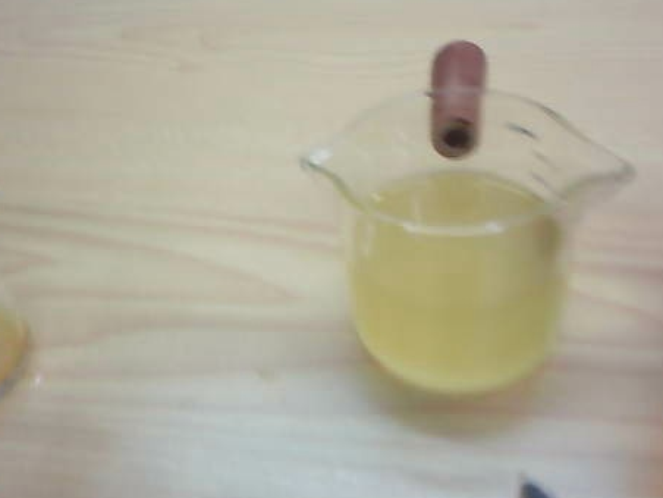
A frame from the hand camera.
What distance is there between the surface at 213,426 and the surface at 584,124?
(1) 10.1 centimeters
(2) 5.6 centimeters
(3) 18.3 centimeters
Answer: 3
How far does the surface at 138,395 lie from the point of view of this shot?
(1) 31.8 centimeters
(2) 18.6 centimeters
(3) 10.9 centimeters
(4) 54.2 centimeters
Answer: 2
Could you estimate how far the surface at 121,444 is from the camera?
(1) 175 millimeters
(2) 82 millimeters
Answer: 1
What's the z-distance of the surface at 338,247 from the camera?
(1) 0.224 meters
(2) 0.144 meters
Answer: 1
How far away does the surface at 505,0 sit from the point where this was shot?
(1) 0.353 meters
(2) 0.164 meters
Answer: 1
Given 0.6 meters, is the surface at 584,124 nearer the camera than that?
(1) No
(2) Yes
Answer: 2
